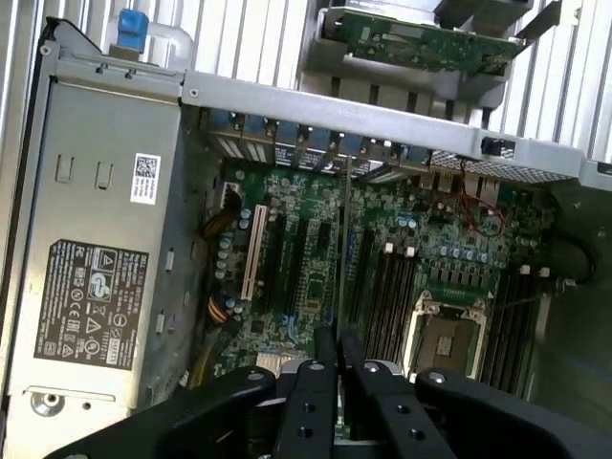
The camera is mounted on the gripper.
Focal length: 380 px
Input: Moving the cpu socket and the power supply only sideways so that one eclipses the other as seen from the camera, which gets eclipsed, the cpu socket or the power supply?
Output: the cpu socket
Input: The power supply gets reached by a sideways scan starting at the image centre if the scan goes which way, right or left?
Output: left
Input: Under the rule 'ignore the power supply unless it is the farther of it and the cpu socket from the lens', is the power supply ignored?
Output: yes
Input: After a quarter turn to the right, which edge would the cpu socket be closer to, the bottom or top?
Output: bottom
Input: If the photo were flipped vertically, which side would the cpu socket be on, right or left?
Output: right
